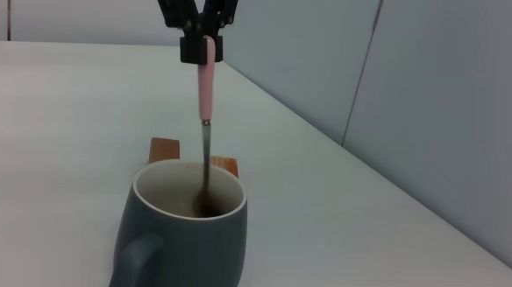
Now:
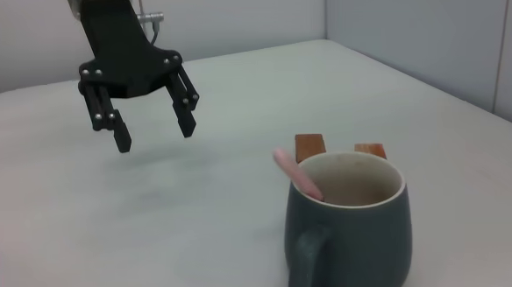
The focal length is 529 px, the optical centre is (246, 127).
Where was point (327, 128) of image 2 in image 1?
[188, 135]
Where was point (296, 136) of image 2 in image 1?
[153, 139]
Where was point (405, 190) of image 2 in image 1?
[245, 207]
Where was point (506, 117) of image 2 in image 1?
[352, 151]
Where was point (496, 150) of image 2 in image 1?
[338, 181]
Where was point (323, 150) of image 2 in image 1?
[177, 157]
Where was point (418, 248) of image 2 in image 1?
[251, 266]
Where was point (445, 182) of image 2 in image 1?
[288, 204]
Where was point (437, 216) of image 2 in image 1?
[275, 236]
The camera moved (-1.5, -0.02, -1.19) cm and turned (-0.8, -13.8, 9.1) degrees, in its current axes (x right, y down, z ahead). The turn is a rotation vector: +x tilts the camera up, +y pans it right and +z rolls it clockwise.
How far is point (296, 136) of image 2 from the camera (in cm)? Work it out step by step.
In image 1: (153, 139)
Lens distortion: small
Without the rotation = (153, 139) rotated by (0.8, 13.8, -9.1) degrees = (283, 136)
Parallax in x = 283 - 296 = -13 px
Pixels from centre = 283 - 246 = 37 px
Depth = (focal length * move right - pixels from centre * move ahead) / parallax = (529 * (-1.5) - 37 * (-1.19)) / (-13) = (-793.5 - (-44.03)) / (-13) = -749.47 / (-13) = 57.7 cm
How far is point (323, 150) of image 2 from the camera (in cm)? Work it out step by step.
In image 1: (177, 157)
Lens distortion: small
Without the rotation = (177, 157) rotated by (0.8, 13.8, -9.1) degrees = (310, 150)
Parallax in x = 310 - 323 = -13 px
Pixels from centre = 310 - 246 = 64 px
Depth = (focal length * move right - pixels from centre * move ahead) / parallax = (529 * (-1.5) - 64 * (-1.19)) / (-13) = (-793.5 - (-76.16)) / (-13) = -717.34 / (-13) = 55.2 cm
